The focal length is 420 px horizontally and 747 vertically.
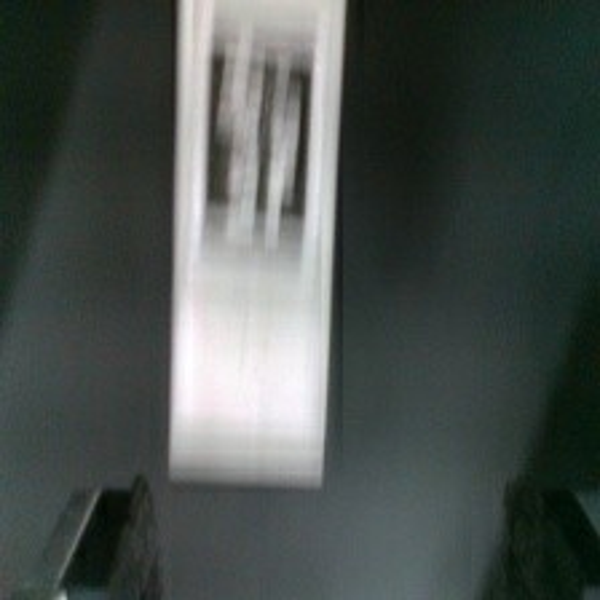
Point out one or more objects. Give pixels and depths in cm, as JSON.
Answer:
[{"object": "blurred long block", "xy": [261, 295], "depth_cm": 11.5}]

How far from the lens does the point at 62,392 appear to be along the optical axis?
11.5 centimetres

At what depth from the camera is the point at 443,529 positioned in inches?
4.85

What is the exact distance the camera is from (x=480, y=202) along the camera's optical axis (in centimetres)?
11.6

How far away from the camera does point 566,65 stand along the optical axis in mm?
114

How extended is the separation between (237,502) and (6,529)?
0.06 m

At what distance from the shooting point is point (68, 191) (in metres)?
0.11

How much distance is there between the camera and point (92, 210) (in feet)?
0.36

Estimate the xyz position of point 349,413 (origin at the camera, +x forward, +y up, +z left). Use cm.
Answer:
(11.9, -1.9, -1.3)

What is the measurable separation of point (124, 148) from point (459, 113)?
0.09 m

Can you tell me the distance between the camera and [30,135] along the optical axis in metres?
0.11

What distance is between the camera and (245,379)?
117 millimetres

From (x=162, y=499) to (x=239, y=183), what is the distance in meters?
0.05

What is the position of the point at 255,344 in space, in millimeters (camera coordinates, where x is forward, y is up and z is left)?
(116, -8, 13)
